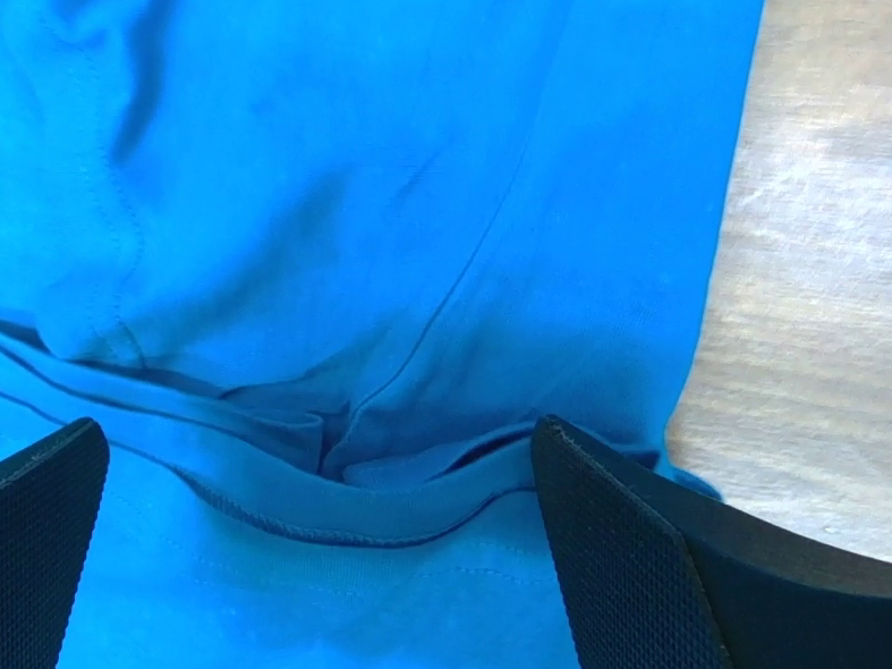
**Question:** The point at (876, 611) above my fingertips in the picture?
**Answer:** No.

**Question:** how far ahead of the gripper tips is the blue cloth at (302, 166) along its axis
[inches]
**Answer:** The blue cloth at (302, 166) is 2.4 inches ahead.

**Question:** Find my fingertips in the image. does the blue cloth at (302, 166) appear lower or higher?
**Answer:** In the image, the blue cloth at (302, 166) appears higher than the fingertips.

